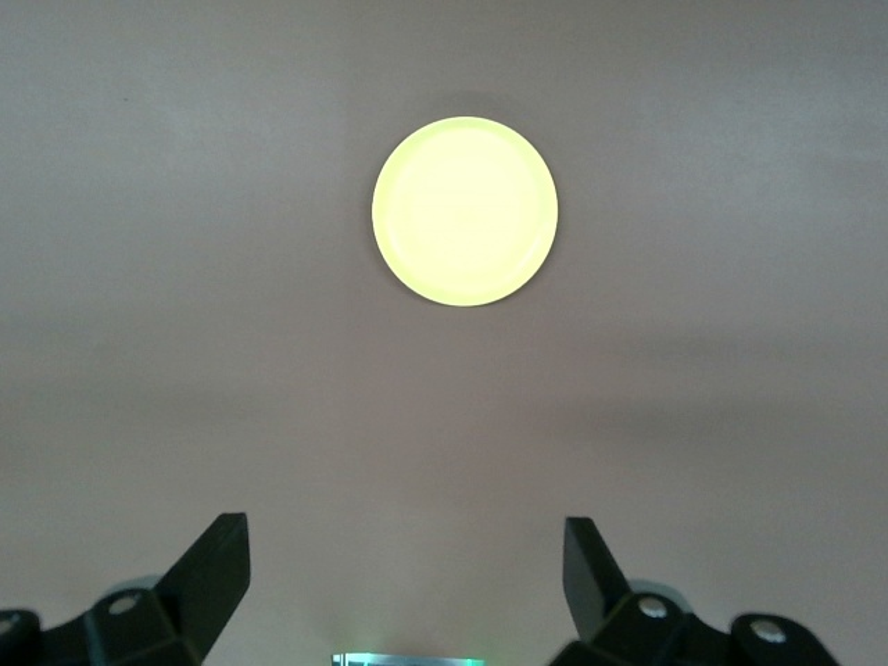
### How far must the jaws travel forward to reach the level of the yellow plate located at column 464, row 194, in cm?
40

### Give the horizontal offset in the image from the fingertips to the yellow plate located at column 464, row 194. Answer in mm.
right by 31

